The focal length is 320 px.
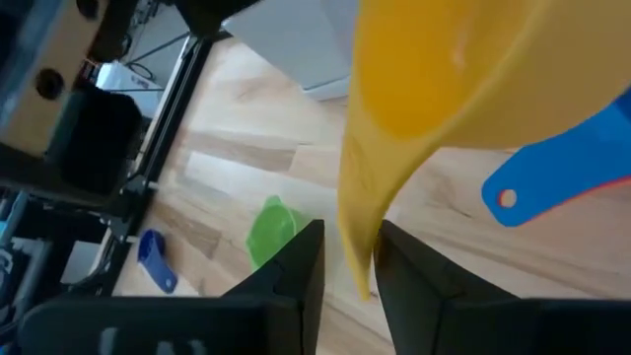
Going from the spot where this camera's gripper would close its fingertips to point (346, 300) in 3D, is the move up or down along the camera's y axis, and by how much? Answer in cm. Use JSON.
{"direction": "down", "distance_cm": 8.1}

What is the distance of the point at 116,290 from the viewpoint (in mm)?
581

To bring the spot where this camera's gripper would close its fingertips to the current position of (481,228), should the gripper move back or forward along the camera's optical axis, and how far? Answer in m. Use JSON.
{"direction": "forward", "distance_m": 0.104}

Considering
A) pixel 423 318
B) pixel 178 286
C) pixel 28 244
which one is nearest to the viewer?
pixel 423 318

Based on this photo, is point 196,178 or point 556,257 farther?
point 196,178

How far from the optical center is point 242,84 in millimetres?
511

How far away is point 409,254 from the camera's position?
7.7 centimetres

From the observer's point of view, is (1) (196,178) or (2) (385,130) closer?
(2) (385,130)

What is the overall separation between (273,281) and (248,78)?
484mm

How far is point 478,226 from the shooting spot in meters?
0.214

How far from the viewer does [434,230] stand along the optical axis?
0.766 feet

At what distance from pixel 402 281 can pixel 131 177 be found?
0.677 metres

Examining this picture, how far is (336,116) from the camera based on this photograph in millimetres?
341

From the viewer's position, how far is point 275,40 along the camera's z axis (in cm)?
26.2

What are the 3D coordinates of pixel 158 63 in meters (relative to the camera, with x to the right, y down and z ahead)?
(-1.754, -1.261, 3.436)

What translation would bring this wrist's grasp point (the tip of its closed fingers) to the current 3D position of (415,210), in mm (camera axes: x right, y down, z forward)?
(64, 5, 139)

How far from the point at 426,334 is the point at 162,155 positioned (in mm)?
652

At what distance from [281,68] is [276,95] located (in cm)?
13.3

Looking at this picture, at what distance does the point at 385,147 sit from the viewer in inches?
3.39

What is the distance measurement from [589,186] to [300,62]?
0.231 m

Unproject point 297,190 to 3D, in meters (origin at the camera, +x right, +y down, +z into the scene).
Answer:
(-0.024, 0.012, 0.345)

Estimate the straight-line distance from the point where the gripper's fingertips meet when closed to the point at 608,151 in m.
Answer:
0.114

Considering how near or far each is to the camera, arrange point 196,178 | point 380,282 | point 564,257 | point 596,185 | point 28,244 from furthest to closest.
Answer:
point 28,244 > point 196,178 > point 564,257 > point 596,185 > point 380,282

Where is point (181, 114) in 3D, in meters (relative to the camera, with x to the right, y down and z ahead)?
(-0.275, -0.130, 0.635)

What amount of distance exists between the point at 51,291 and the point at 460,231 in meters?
1.039

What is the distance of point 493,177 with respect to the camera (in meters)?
0.168

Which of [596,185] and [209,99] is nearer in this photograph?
[596,185]
